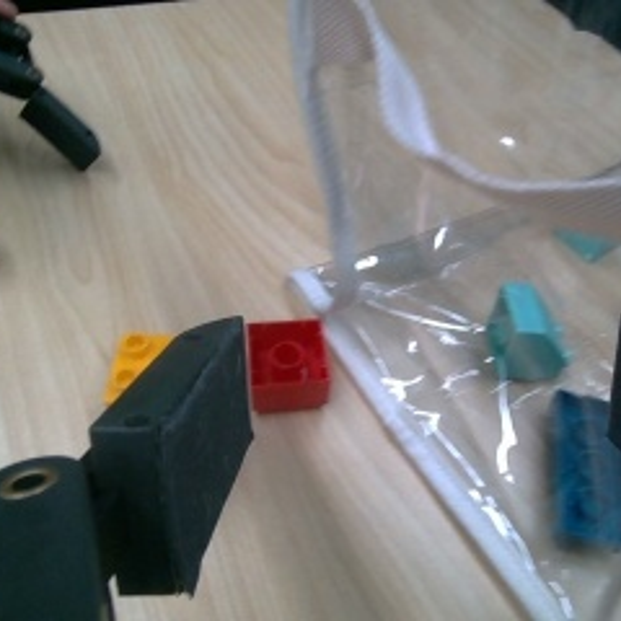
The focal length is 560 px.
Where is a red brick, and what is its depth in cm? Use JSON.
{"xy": [285, 363], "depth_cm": 23.2}
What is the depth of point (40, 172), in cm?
30.3
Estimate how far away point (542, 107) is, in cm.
42.1
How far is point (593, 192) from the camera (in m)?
0.121
